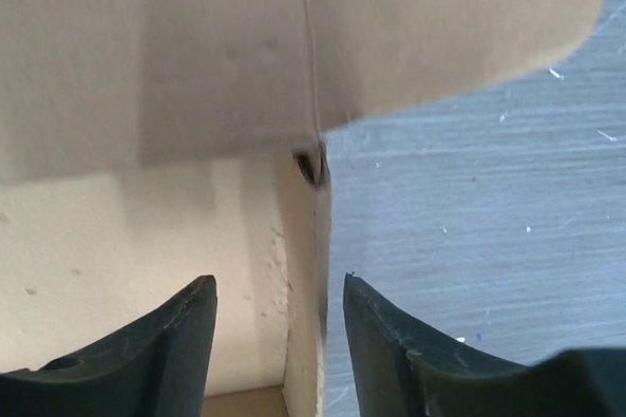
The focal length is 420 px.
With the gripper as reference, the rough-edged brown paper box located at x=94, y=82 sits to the left.
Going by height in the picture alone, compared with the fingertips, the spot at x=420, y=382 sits lower.
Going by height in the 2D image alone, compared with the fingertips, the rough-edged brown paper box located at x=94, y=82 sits higher.
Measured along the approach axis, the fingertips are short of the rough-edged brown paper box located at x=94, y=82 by 4.0 cm.
